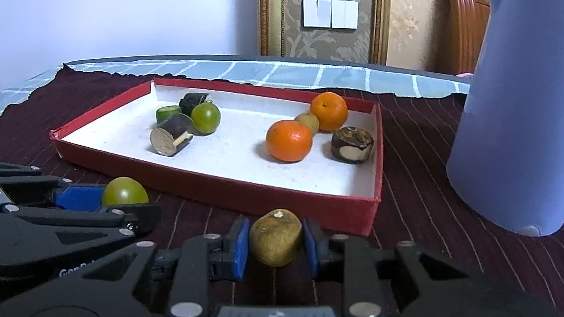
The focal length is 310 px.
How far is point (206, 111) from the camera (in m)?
0.323
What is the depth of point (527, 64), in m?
0.156
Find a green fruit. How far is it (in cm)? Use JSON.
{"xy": [205, 115], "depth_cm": 32.1}
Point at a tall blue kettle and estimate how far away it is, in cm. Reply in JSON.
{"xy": [536, 121], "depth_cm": 16.0}
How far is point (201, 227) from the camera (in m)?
0.211
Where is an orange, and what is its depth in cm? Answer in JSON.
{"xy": [289, 139], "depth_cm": 27.0}
